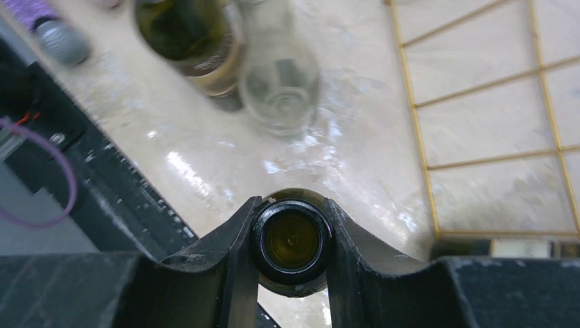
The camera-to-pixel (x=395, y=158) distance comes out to 41.2 cm.
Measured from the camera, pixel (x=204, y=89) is 31.3 cm away.
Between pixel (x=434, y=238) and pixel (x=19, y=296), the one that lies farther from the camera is pixel (x=434, y=238).
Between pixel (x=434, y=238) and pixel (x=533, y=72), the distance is 27.3 cm.
